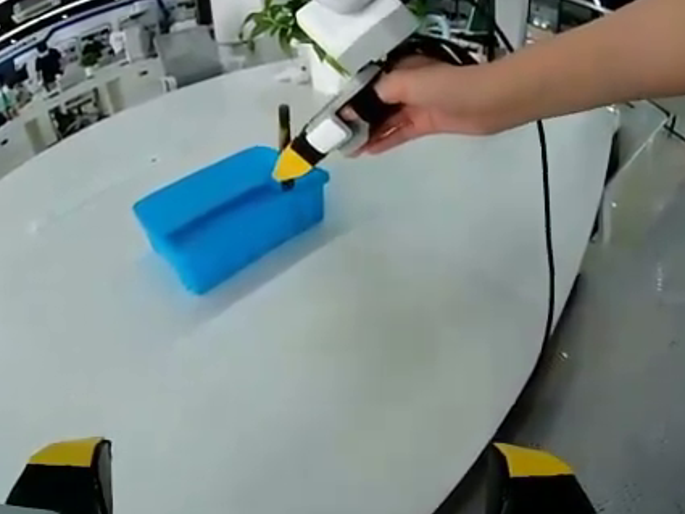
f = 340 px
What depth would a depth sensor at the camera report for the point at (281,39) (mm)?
About 663 mm
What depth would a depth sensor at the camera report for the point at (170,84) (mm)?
About 1811 mm
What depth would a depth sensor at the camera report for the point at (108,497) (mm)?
About 66 mm
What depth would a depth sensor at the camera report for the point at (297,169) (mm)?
About 283 mm
